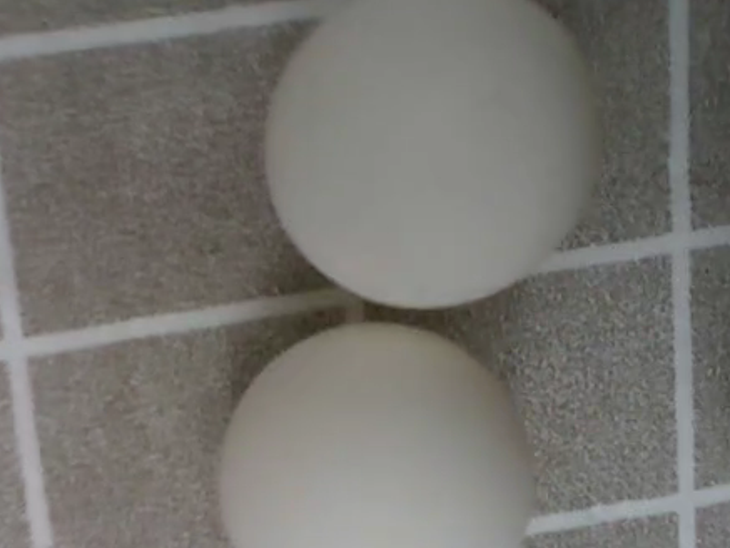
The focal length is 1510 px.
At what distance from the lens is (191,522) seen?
210 mm

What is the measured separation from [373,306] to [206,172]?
0.100 feet

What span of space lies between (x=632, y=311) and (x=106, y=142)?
0.08 m

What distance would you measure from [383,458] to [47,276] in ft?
0.17

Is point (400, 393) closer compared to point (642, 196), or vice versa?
point (400, 393)

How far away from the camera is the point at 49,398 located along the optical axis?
0.659 ft

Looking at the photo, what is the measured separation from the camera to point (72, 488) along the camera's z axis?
204mm

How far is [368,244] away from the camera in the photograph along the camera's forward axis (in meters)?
0.18

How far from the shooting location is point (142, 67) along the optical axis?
197mm

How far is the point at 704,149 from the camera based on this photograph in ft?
0.73

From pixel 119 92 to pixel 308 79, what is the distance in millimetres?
30

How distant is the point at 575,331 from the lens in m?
0.22

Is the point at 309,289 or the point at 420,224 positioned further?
the point at 309,289

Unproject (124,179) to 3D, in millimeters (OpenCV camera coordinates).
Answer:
(-32, -13, 199)

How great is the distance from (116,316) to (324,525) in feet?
0.14

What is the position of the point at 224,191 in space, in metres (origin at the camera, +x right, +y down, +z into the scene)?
(-0.019, -0.011, 0.203)

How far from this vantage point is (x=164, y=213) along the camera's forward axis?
0.661 ft

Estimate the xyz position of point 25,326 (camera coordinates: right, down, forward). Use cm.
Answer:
(-4.5, 0.7, 19.8)

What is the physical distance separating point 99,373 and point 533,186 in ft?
0.21

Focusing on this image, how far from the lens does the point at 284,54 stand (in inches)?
7.98
